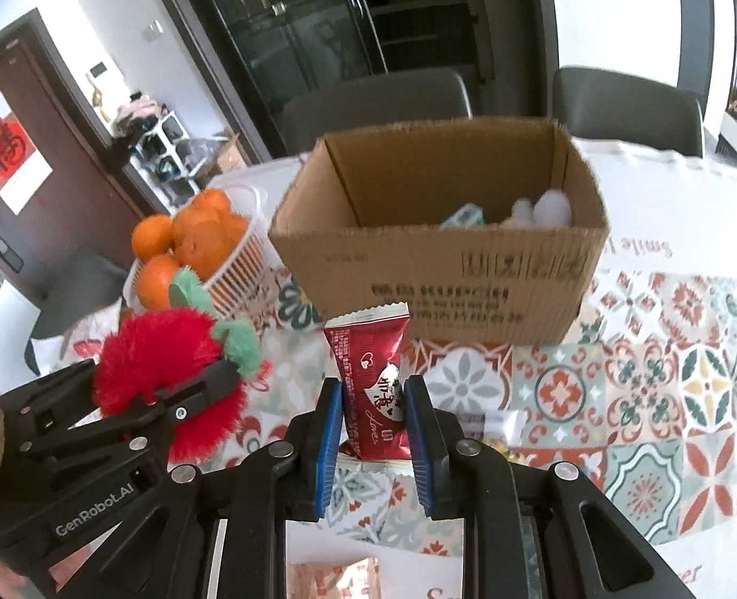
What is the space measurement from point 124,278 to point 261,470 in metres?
0.897

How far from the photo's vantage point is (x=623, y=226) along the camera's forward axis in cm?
31.6

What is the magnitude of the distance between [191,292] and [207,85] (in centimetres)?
167.1

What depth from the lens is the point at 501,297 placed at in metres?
0.220

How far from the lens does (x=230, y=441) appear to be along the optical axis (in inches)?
12.11

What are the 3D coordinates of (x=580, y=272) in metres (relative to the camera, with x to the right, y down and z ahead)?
(0.135, -0.018, 0.176)

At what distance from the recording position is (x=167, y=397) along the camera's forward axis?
10.1 centimetres

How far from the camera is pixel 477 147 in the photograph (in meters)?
0.269

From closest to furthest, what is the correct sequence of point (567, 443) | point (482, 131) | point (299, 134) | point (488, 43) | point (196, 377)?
point (196, 377) → point (567, 443) → point (482, 131) → point (299, 134) → point (488, 43)

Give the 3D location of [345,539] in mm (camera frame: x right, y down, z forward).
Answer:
(-20, 207, 225)

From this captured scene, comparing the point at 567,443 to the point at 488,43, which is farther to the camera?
the point at 488,43

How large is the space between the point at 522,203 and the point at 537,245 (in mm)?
145

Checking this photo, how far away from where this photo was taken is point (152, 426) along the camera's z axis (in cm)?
8.9

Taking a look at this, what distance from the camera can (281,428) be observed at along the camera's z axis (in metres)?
0.303

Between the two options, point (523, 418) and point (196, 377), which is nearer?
point (196, 377)

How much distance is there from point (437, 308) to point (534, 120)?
0.623 ft

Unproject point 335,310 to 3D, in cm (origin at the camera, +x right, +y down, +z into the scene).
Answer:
(-2.9, 1.0, 29.2)

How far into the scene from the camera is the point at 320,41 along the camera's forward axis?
3.599ft

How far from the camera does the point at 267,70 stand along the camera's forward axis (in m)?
1.250

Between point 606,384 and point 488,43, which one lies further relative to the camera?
point 488,43

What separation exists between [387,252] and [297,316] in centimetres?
20.2

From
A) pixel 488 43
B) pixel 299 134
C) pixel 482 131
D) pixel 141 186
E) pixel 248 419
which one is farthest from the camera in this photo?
pixel 141 186

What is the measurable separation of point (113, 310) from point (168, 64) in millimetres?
1615
